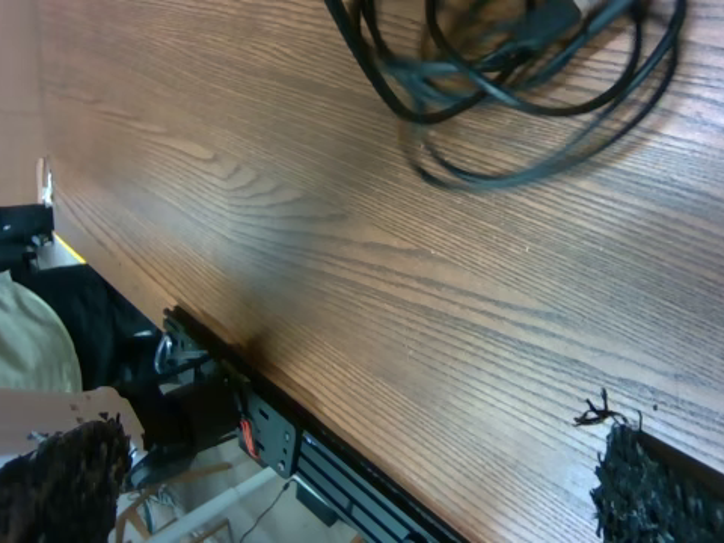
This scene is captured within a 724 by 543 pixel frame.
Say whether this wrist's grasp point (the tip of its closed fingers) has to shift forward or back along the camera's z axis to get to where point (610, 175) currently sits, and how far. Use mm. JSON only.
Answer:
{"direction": "forward", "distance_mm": 163}

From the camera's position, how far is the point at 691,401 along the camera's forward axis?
255 mm

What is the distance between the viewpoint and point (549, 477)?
31.9 cm

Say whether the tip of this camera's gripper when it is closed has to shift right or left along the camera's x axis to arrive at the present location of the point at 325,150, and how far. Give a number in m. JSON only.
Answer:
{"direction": "left", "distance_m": 0.030}

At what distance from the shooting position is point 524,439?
326 mm

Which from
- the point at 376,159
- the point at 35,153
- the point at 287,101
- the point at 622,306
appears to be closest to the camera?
the point at 622,306

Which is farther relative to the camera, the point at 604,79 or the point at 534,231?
the point at 534,231

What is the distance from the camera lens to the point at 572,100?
0.263m

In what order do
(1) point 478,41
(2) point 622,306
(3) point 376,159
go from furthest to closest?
(3) point 376,159, (1) point 478,41, (2) point 622,306

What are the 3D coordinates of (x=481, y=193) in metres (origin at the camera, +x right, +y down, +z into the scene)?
(0.077, -0.049, 0.310)

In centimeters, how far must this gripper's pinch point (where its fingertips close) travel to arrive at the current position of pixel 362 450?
36.4

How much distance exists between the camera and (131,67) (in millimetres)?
565

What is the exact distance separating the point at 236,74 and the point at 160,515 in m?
3.359

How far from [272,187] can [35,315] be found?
82.4cm

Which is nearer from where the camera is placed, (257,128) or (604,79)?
(604,79)

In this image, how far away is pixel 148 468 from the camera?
416 mm

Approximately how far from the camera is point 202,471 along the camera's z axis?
2729mm

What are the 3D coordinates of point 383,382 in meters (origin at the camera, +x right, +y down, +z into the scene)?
(0.018, 0.091, 0.402)

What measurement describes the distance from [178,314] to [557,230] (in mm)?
465

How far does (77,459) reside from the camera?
79 mm

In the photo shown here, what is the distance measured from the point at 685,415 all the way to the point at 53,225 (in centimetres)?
94.1

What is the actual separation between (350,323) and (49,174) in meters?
0.675

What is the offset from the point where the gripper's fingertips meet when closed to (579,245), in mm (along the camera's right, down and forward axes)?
(124, -49, 182)

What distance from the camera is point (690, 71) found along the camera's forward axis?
0.743ft

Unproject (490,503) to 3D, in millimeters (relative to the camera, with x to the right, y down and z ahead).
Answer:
(95, 169, 355)

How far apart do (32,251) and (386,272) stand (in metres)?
4.159

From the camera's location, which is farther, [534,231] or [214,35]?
[214,35]
